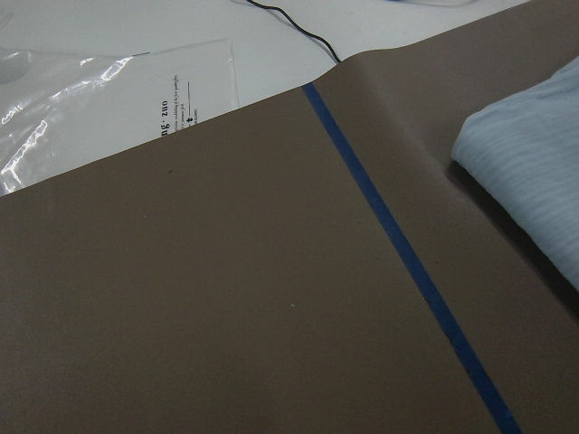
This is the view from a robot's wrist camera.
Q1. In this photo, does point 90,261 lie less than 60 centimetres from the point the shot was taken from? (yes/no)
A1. yes

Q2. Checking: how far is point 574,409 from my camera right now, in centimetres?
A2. 23 centimetres

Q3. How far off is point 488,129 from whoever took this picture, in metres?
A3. 0.29 metres

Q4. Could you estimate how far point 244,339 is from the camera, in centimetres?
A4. 27 centimetres

